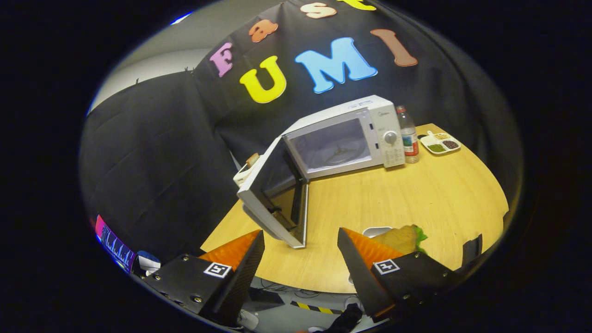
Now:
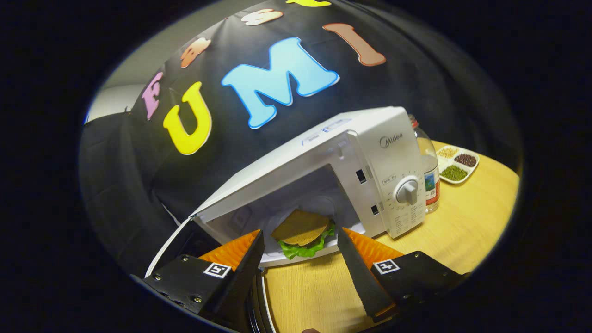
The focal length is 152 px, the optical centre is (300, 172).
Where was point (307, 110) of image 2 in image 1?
[354, 89]
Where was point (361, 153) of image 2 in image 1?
[371, 117]
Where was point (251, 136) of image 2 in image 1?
[314, 97]
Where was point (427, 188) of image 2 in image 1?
[405, 144]
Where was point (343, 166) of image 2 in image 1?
[364, 120]
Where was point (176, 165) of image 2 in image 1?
[246, 111]
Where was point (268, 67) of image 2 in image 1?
[330, 57]
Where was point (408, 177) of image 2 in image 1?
[390, 131]
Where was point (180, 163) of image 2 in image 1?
[250, 109]
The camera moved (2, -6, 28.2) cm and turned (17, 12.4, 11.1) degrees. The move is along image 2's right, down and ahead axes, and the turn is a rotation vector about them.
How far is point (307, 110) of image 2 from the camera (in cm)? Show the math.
Match in image 1: (354, 89)
Lens distortion: too large to triangulate
Depth ≈ 45.3 cm
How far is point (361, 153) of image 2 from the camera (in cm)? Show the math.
Match in image 1: (371, 117)
Lens distortion: too large to triangulate
Depth ≈ 14.1 cm
